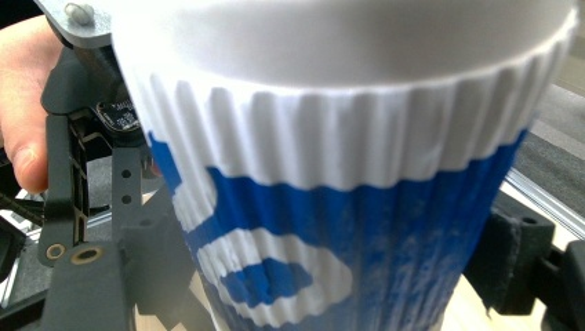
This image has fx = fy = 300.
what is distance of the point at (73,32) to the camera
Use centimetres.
Close to 8.6 centimetres.
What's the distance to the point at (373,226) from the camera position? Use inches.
It's roughly 2.0 inches from the lens.
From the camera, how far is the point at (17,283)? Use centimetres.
It's roughly 117.4 centimetres from the lens.
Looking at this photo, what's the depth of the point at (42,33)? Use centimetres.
About 13.9 centimetres from the camera.
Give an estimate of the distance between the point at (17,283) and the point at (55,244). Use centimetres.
Roughly 152.8 centimetres.
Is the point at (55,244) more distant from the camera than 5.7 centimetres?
Yes
